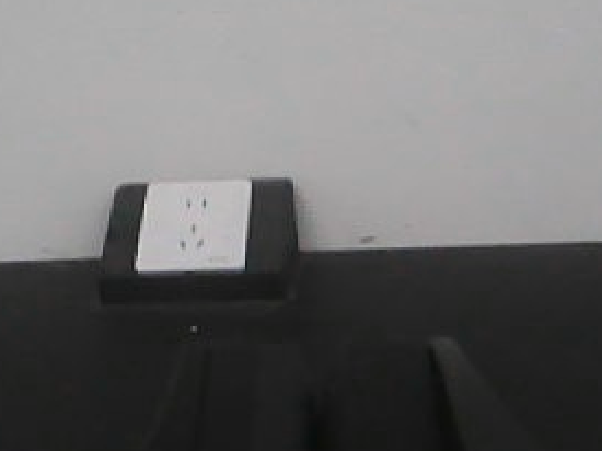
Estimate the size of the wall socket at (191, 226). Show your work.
True size: about 8.4 cm
Edges: (141, 226), (248, 226)
Size in the image = 248 - 141 = 107 px
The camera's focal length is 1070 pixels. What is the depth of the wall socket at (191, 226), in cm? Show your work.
Distance = focal length * true size / size in the image = 1070 * 8.4 / 107 = 84.0 cm
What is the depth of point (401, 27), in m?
0.813
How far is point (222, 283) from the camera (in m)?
0.798
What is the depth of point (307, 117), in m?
0.842
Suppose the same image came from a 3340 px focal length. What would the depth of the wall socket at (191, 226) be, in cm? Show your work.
Distance = focal length * true size / size in the image = 3340 * 8.4 / 107 = 262.2 cm
